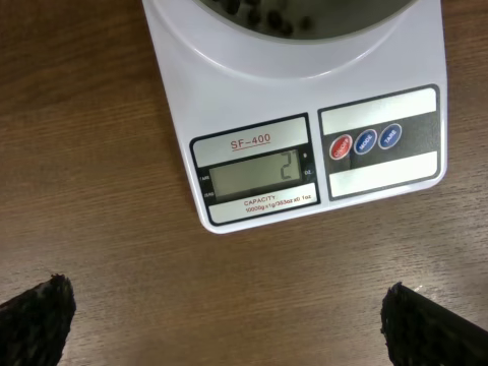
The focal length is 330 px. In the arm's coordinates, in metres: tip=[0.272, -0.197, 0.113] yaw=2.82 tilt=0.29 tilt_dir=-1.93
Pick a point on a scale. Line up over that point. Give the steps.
Scale: pixel (309, 108)
Where the gripper would land: (231, 210)
Gap right in the picture ≈ 0.042 m
Gap up in the picture ≈ 0.060 m
Picture right, in the arm's axes = (cos(yaw), sin(yaw)) = (cos(2.82), sin(2.82)) = (-0.949, 0.316)
Picture up, in the arm's axes = (-sin(yaw), cos(yaw)) = (-0.316, -0.949)
Move = gap right × picture right + gap up × picture up = 0.042 × (-0.949, 0.316) + 0.060 × (-0.316, -0.949) = (-0.059, -0.044) m
New position = tip + move = (0.272, -0.197) + (-0.059, -0.044) = (0.213, -0.241) m
Distance to move = √((-0.059)² + (-0.044)²) = 0.074 m
Lined up before moving (within 0.02 m)? 0.074 ≥ 0.02, so no
